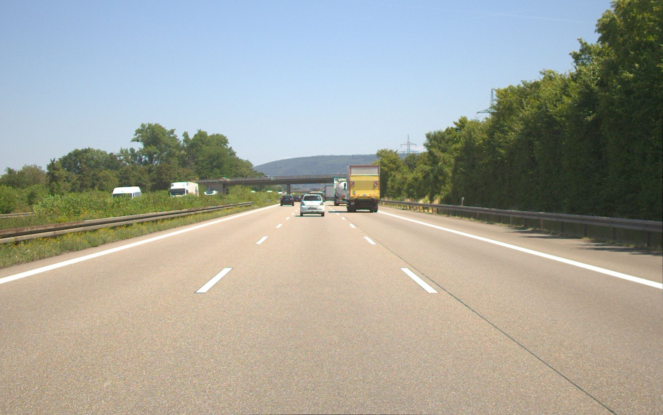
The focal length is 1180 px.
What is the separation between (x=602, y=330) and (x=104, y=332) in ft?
18.4

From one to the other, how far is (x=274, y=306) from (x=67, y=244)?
14.1 metres

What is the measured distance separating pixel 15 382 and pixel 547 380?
14.2 feet

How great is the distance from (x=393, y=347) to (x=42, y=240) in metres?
19.6

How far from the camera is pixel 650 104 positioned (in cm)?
4297

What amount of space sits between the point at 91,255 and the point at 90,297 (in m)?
10.7

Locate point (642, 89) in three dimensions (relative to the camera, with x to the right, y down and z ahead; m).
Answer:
(11.54, -4.18, 43.67)

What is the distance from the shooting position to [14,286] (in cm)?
1892

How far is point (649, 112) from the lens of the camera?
42.3 meters

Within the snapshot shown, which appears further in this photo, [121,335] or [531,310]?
[531,310]

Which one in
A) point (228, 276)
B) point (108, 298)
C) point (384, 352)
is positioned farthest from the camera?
point (228, 276)

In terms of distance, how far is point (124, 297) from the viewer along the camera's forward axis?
675 inches

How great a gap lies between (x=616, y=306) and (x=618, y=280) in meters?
4.92

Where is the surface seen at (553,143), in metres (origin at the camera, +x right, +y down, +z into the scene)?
(11.33, -3.01, 59.80)

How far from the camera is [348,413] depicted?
823cm

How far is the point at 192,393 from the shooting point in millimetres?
8963

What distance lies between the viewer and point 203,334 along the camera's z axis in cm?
1276

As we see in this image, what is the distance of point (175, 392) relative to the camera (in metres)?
9.19

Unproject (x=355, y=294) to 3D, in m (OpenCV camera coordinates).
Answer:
(0.39, 1.38, 18.06)

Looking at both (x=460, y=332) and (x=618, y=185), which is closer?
(x=460, y=332)

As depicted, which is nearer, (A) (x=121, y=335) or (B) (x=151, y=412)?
(B) (x=151, y=412)

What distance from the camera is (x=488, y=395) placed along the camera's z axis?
898 centimetres

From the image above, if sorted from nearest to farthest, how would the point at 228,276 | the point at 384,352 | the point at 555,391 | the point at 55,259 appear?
the point at 555,391
the point at 384,352
the point at 228,276
the point at 55,259
